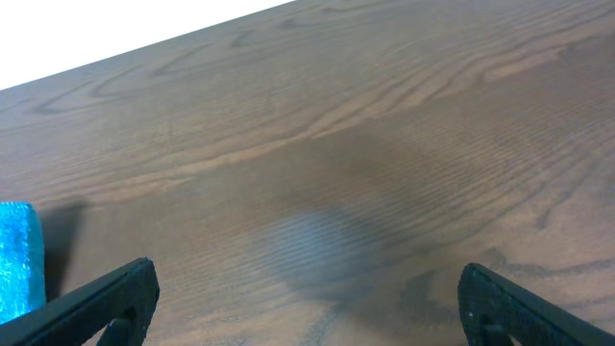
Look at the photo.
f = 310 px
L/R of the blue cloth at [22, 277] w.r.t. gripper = Left.
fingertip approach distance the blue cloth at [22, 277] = 137 millimetres.
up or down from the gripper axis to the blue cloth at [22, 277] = Down.
